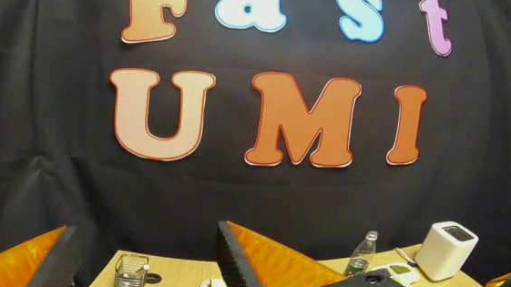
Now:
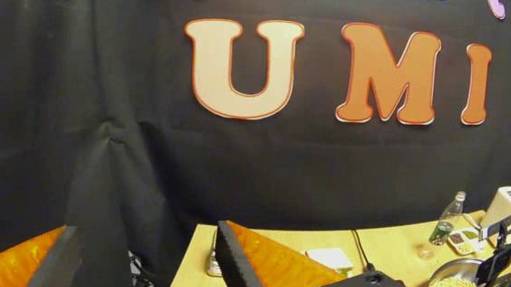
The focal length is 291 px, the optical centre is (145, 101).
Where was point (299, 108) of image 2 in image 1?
[209, 152]
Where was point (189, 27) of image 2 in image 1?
[113, 76]
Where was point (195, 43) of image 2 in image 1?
[117, 90]
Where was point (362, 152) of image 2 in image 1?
[273, 192]
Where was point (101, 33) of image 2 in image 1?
[38, 75]
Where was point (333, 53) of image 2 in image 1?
[244, 102]
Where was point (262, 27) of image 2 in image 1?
[177, 78]
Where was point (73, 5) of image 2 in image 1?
[13, 50]
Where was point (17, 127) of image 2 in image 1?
out of view
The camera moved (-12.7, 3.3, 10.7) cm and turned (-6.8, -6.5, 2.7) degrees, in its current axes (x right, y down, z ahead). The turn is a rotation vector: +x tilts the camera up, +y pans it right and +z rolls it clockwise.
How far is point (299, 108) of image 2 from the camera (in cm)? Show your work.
In image 1: (209, 152)
Lens distortion: too large to triangulate
Depth by eye ≈ 71.0 cm
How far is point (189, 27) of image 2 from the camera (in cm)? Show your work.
In image 1: (113, 76)
Lens distortion: too large to triangulate
Depth by eye ≈ 79.8 cm
